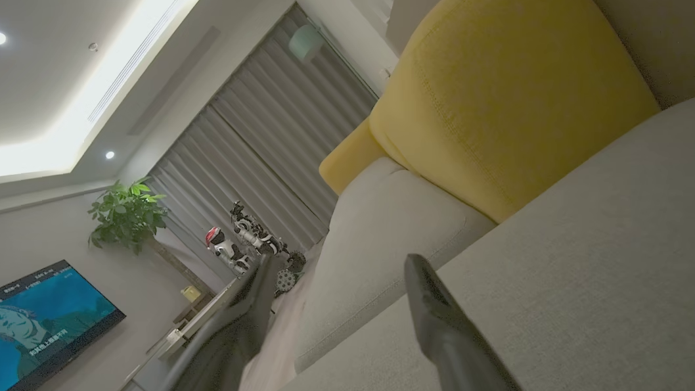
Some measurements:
Estimate the camera's range to the potted plant at pixel <126, 214>. A rough figure will do. Write numbers in words.
Ten feet.

Of the TV at pixel <8, 335> and the surface at <215, 330>, which sits deeper in the scene?
The TV at pixel <8, 335>.

If you measured straight from the TV at pixel <8, 335> to the potted plant at pixel <126, 214> with a ruler, what would you get? A rough figure will do. Write numbers in words.
Five feet.

In terms of depth, which comes first from the camera: the surface at <166, 128> or the surface at <123, 4>?
The surface at <123, 4>.

the surface at <165, 105> further than 16 feet from cam
Write 1 for yes and 0 for no.
0

